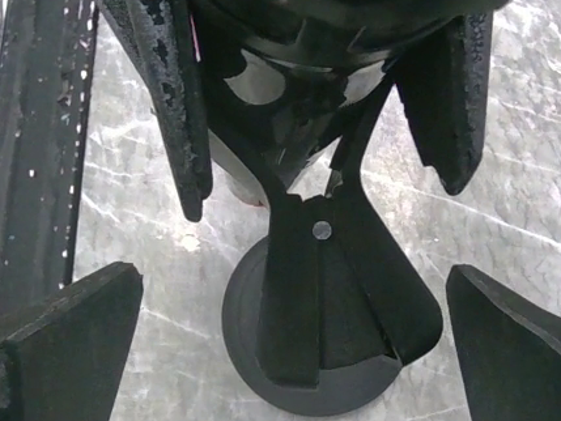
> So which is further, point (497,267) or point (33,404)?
Measured from the camera, the farther of point (497,267) and point (33,404) is point (497,267).
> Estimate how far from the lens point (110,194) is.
Seen from the camera, point (110,194) lies at a depth of 0.365 m.
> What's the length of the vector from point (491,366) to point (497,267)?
The straight-line distance between point (491,366) and point (497,267) is 0.232 m.
